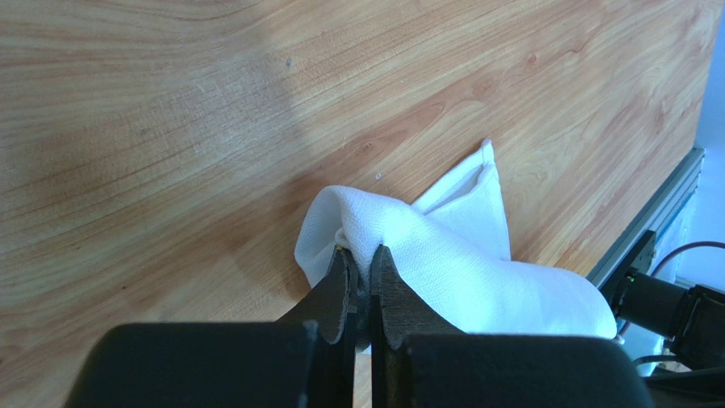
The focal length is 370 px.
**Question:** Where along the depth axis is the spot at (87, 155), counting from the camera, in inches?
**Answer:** The camera is 4.1 inches from the spot at (87, 155).

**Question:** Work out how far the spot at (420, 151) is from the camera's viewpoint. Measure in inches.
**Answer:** The depth is 7.3 inches.

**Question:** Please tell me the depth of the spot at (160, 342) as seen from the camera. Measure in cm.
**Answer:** Close to 3.2 centimetres.

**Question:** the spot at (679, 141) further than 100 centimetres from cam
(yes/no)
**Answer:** No.

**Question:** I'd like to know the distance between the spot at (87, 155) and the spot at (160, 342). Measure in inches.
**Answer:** Around 3.8 inches.

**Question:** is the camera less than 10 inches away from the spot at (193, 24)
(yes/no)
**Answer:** Yes.

